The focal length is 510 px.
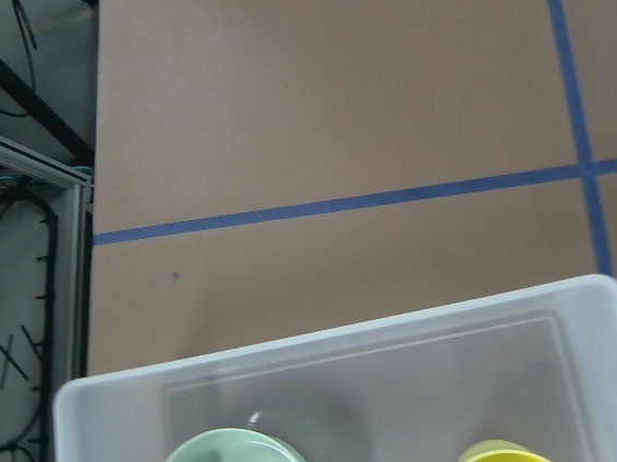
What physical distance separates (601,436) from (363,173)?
0.779 feet

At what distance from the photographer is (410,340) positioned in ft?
1.192

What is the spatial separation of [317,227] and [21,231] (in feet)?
4.042

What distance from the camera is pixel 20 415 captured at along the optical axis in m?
1.256

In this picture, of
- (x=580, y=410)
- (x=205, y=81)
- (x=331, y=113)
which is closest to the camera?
(x=580, y=410)

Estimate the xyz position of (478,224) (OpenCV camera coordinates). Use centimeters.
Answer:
(12.3, -0.4, 36.8)

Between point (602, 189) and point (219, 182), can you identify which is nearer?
point (602, 189)

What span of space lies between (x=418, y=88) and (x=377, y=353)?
20.5 centimetres

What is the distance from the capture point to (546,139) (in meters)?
0.367

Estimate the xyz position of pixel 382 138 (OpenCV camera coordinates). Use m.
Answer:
(0.058, -0.073, 0.398)

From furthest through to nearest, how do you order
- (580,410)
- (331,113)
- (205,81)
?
(205,81) > (331,113) > (580,410)

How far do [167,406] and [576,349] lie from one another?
0.976ft

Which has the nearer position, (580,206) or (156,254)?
(580,206)

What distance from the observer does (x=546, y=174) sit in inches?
14.29

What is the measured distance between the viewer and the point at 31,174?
1.215 meters

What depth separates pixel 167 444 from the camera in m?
0.392

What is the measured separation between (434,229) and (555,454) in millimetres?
167

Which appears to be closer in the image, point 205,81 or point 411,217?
point 411,217

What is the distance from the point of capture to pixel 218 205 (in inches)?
16.62

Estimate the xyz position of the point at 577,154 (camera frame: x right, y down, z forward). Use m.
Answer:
(0.191, -0.054, 0.360)

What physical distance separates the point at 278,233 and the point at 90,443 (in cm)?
19.2

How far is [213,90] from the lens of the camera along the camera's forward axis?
444 mm

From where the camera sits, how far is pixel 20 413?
125.7 centimetres
